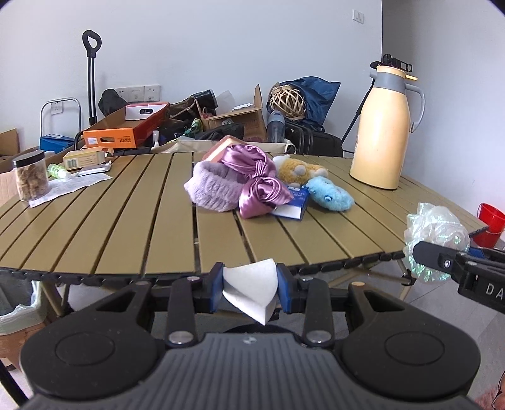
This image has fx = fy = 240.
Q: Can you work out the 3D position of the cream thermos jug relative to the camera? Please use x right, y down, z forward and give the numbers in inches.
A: [12.6, -7.7, 18.7]
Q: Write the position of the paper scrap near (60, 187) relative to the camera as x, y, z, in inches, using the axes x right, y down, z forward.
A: [-16.9, -2.1, 15.8]
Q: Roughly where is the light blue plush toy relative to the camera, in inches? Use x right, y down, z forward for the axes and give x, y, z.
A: [5.3, -0.8, 14.5]
